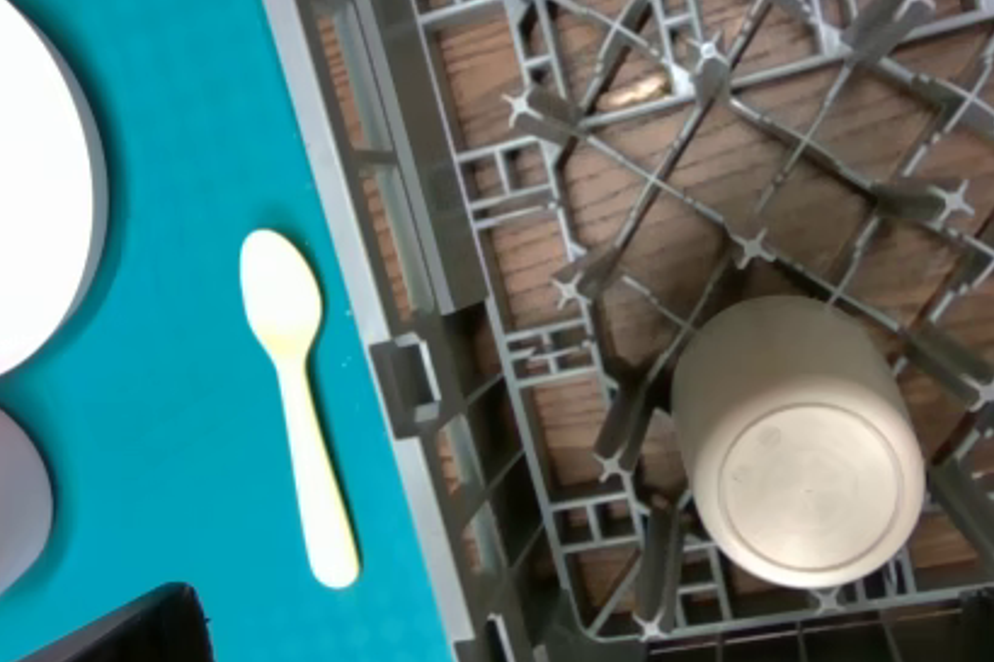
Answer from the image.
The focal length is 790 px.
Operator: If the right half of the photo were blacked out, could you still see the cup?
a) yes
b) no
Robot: b
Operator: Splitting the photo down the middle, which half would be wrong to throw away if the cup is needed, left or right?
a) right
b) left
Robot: a
